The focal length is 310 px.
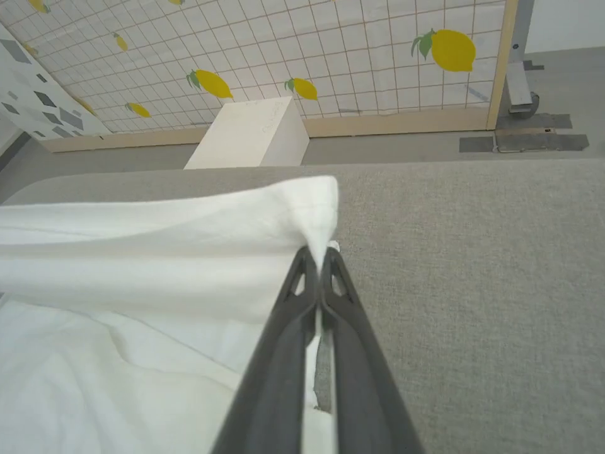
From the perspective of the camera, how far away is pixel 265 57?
73.5cm

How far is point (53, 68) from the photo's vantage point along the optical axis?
973 mm

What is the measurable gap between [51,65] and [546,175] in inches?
51.89

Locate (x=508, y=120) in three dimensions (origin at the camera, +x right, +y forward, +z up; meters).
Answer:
(0.477, 0.700, 0.246)

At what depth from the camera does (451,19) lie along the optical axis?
554 mm

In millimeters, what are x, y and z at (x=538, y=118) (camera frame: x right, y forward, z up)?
(534, 679, 246)

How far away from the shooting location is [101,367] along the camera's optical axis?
0.220 meters

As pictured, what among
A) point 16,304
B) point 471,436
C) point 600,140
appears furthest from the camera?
point 600,140

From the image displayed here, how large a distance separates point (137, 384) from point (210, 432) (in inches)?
2.63

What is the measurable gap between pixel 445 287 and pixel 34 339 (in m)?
0.326

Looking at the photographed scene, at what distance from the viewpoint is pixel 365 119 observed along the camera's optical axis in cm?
80.0

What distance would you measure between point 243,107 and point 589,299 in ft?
2.775

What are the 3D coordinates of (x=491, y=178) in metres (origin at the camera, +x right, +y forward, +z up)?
(0.144, 0.232, 0.037)

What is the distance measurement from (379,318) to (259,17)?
701 millimetres

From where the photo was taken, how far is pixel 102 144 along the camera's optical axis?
1.292 meters

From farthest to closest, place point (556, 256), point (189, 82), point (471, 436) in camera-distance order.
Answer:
point (189, 82)
point (556, 256)
point (471, 436)

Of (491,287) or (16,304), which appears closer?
(491,287)

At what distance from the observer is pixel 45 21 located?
0.817m

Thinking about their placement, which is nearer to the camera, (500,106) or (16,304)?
(16,304)

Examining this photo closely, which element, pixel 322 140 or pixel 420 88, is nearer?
pixel 420 88

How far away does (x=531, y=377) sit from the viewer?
14.9 centimetres

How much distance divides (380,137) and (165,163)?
74.7 cm

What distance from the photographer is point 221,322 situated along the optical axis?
8.27 inches
